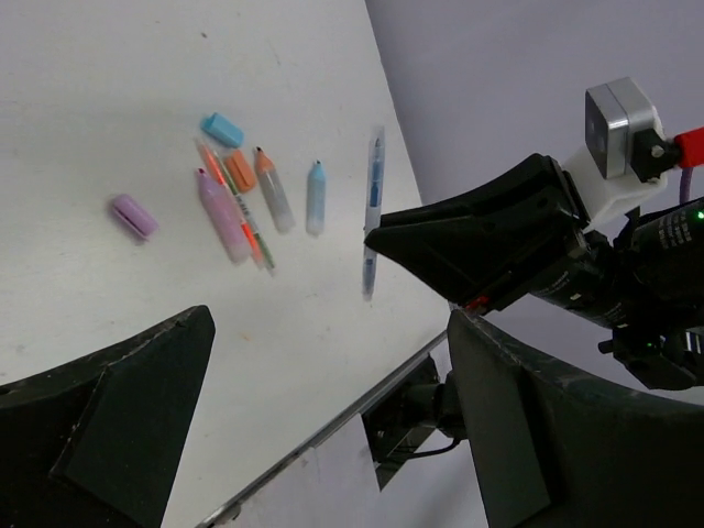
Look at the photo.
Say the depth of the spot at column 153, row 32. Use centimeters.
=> about 44 centimeters
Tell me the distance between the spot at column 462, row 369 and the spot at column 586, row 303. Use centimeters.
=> about 21 centimeters
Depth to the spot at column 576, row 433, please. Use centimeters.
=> about 7 centimeters
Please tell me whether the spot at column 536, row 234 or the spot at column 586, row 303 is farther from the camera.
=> the spot at column 586, row 303
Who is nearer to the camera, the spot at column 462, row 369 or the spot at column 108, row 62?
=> the spot at column 462, row 369
